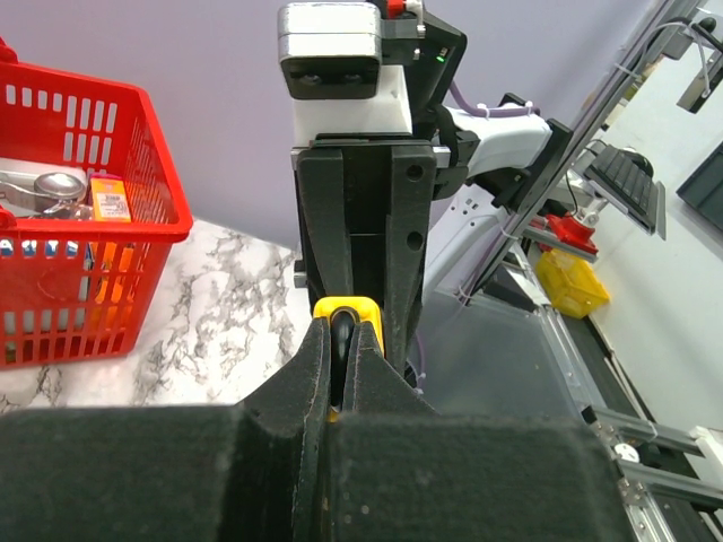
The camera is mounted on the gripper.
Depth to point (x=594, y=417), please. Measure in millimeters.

Approximately 817 mm.

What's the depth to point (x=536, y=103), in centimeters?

Approximately 73.7 cm.

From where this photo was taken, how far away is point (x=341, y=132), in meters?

Approximately 0.215 m.

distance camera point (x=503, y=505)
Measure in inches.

Approximately 1.2 in.

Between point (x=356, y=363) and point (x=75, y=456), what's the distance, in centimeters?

Approximately 7.5 cm.

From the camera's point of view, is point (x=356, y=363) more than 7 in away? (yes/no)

No.

